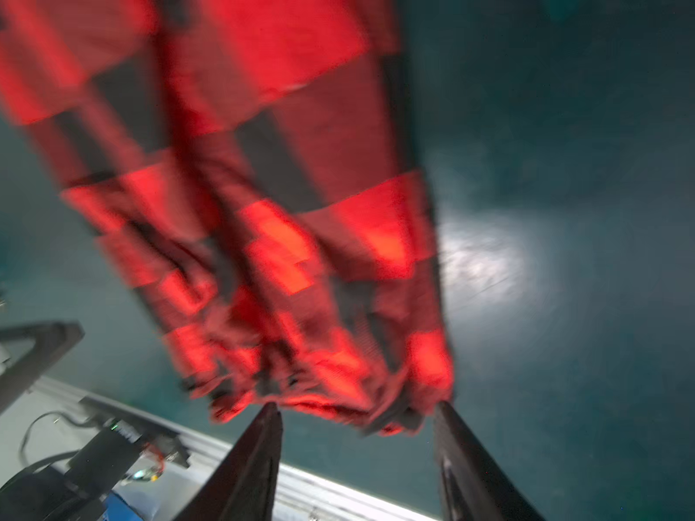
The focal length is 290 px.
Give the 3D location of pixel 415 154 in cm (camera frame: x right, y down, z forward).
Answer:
(2.8, -4.1, 12.0)

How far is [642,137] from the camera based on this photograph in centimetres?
9.4

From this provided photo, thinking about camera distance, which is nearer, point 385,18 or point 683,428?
point 385,18

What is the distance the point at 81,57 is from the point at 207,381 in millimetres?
225

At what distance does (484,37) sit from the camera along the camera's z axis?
0.095m

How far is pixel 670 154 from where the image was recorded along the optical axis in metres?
0.093

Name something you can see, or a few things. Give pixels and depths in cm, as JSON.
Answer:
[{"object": "shirt", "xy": [286, 203], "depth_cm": 14.2}]

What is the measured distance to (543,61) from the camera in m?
0.093

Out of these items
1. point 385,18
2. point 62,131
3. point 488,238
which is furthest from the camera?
point 62,131

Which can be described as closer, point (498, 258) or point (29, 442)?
point (498, 258)

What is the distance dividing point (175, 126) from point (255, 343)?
0.425ft

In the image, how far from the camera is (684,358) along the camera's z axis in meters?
0.121

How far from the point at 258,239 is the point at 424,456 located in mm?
188

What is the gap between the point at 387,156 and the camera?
11.9cm

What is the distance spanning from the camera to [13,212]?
0.267 meters

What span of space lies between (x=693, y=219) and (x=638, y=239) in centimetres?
1.5

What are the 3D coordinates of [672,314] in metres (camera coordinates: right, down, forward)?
(0.128, 0.020, 0.115)

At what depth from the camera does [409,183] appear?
0.124m
